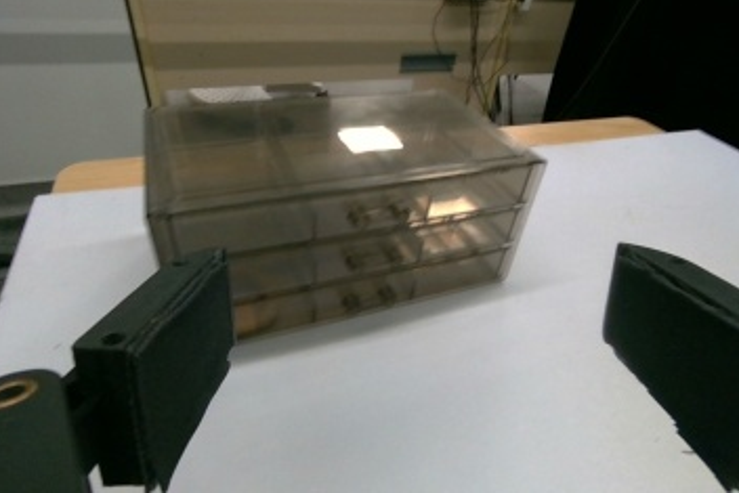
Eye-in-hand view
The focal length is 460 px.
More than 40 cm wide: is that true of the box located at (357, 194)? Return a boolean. false
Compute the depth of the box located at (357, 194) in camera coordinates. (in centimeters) Approximately 24.8 cm.
